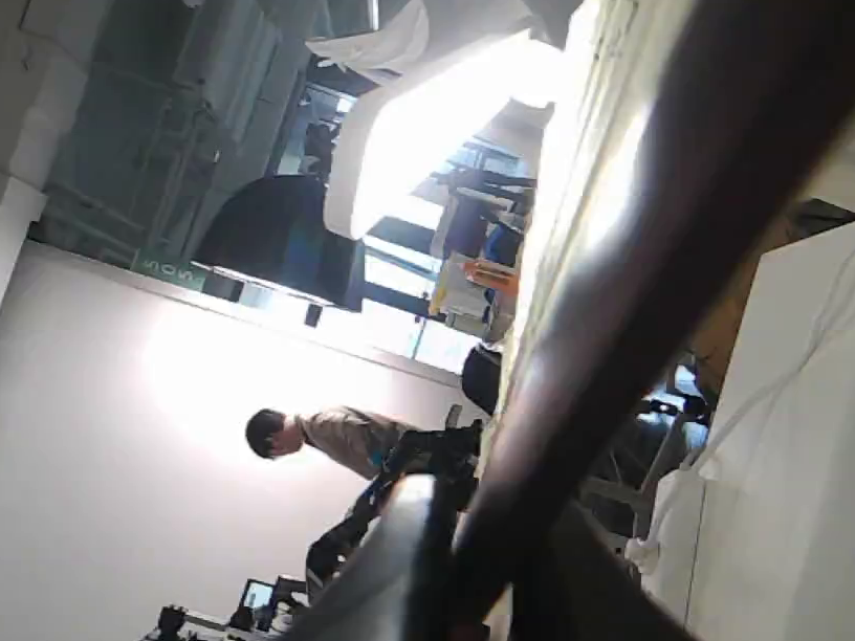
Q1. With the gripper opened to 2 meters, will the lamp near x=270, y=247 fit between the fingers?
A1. yes

